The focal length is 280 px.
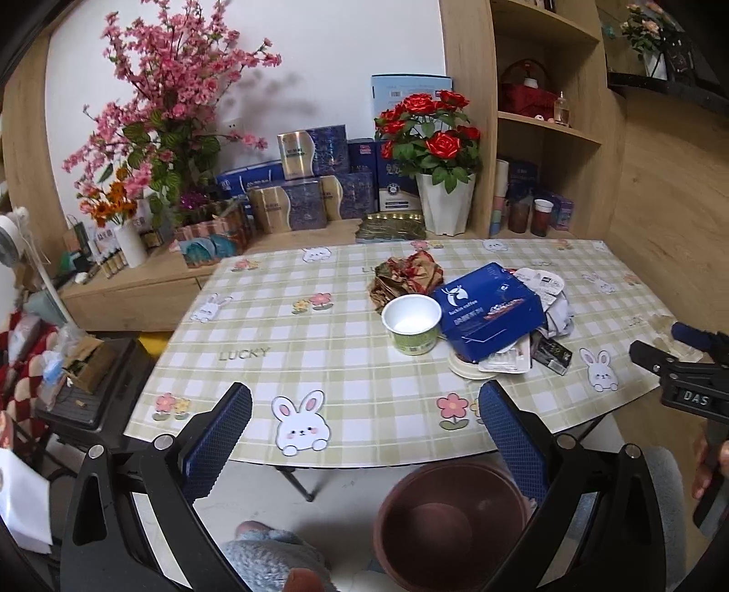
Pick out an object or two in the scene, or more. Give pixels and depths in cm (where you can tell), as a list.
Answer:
- crumpled brown-red wrapper (405, 278): 50.3 cm
- brown bin (449, 523): 48.6 cm
- blue coffee box (490, 307)
- white-and-green paper cup (411, 323): 43.0 cm

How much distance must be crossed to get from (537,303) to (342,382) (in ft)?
0.928

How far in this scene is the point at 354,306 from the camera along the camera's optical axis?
516 mm

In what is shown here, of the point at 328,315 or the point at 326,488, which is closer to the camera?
the point at 328,315

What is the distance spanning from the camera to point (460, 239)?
0.708 meters

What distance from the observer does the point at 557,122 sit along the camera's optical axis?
0.586 metres

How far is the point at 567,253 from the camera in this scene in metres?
0.638

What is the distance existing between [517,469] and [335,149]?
0.889 metres

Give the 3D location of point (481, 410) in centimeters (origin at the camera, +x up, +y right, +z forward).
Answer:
(-4.6, 5.1, 10.7)

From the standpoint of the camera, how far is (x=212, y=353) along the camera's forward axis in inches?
17.26

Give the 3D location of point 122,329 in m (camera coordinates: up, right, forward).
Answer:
(-0.123, -1.098, 0.928)

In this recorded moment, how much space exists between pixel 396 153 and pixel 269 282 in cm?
43.9

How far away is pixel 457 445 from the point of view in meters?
0.292

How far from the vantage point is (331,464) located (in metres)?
0.286

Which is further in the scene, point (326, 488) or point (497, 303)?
point (326, 488)

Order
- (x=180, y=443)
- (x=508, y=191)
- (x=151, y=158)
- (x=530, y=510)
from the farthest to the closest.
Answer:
1. (x=508, y=191)
2. (x=151, y=158)
3. (x=530, y=510)
4. (x=180, y=443)

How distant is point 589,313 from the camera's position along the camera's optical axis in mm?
441

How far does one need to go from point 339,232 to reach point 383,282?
17.28 inches
